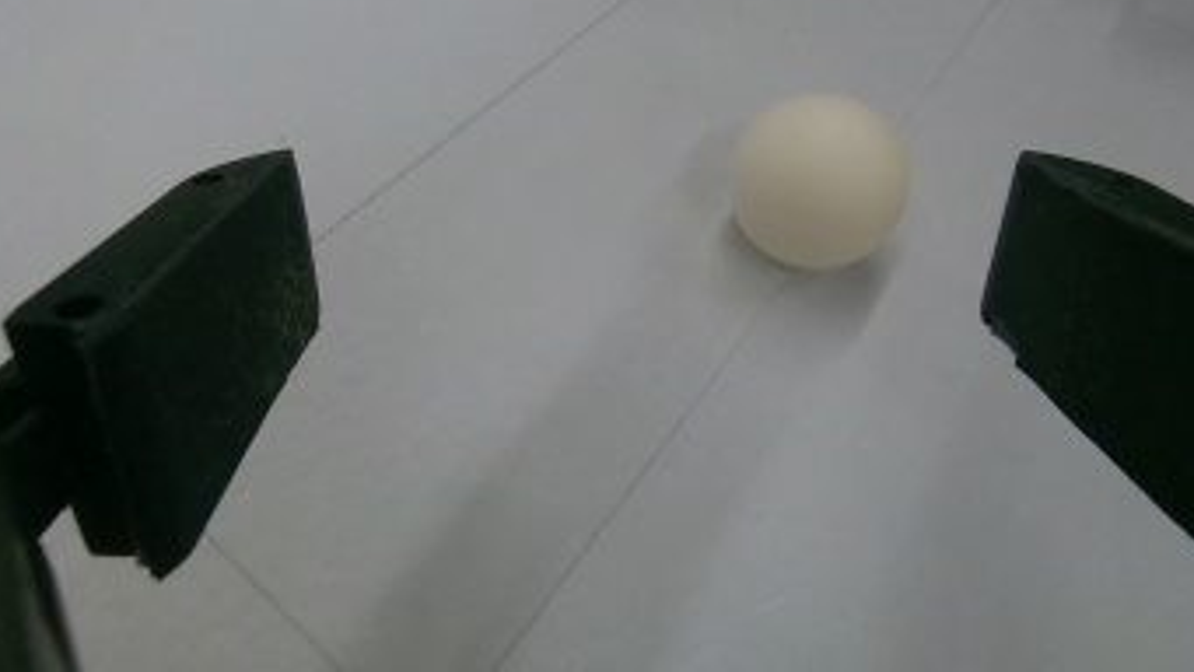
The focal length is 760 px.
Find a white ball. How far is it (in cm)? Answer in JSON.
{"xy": [821, 155], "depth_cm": 16.2}
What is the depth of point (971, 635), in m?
0.14
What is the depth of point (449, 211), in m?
0.19
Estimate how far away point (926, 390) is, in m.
0.17
